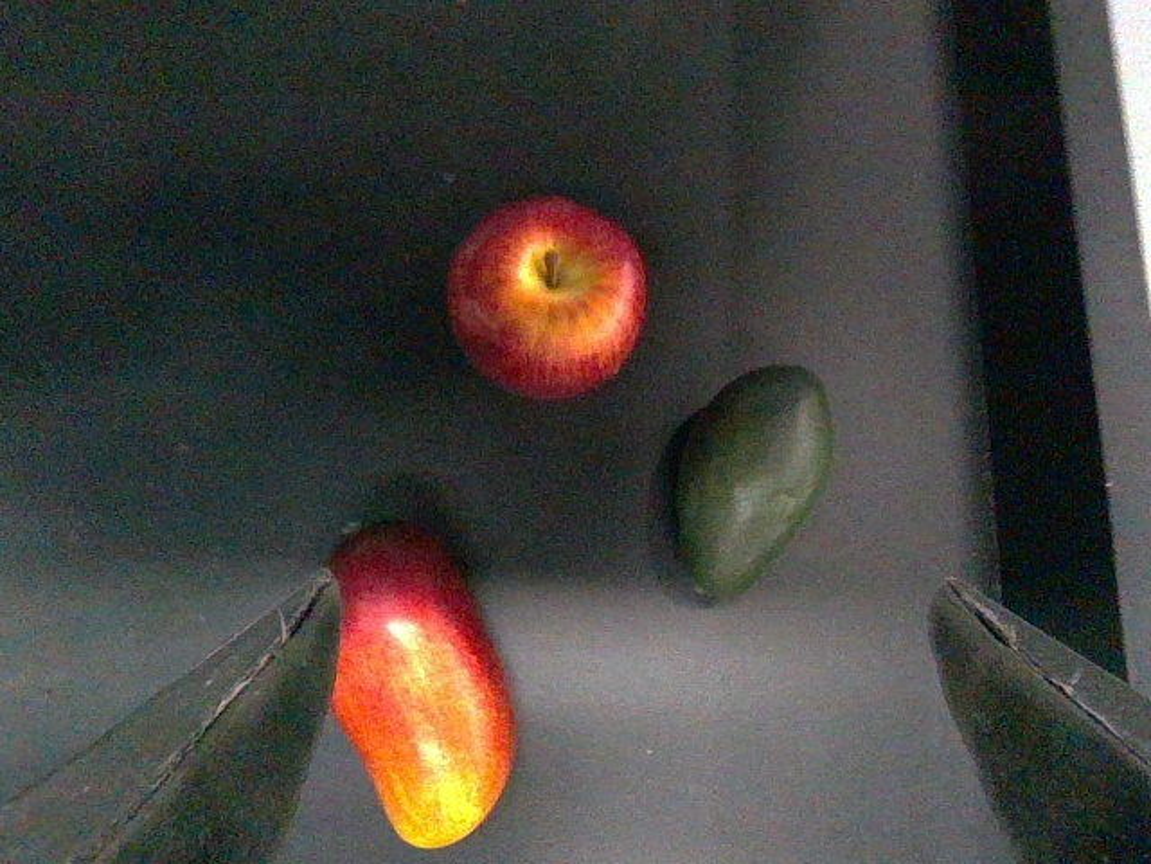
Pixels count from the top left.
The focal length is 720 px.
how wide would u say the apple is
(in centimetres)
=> About 8 cm, judging by the image.
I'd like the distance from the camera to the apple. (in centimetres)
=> Maybe 28 cm.
